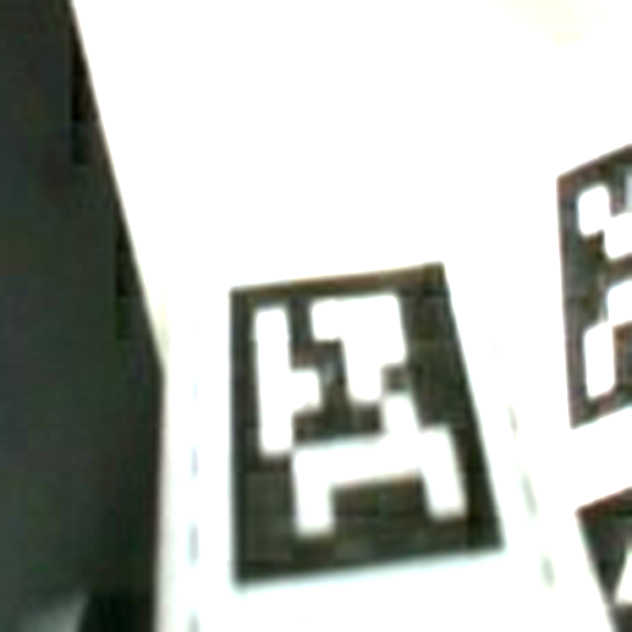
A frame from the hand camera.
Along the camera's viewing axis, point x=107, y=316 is 19.4 centimetres out.
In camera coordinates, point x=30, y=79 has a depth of 18.0 centimetres.
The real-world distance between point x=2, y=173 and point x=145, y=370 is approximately 4.0 centimetres.
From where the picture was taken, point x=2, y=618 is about 21.3 centimetres away.
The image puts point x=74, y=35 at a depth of 17.8 centimetres.
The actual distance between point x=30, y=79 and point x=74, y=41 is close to 1.1 centimetres.
